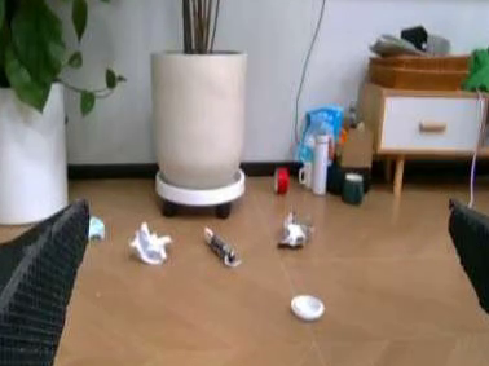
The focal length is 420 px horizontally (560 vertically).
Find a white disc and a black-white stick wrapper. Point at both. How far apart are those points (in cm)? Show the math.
White disc: at (307, 308), depth ≈ 119.2 cm
Black-white stick wrapper: at (221, 247), depth ≈ 145.3 cm
Offset across the image ≈ 27.0 cm
Depth offset = 145.3 - 119.2 = 26.1 cm
Straight-line distance = √(offset across the image² + depth offset²) = √(27.0² + 26.1²) = 37.6 cm
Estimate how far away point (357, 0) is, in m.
2.100
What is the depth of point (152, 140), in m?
2.153
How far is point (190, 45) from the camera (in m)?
1.711
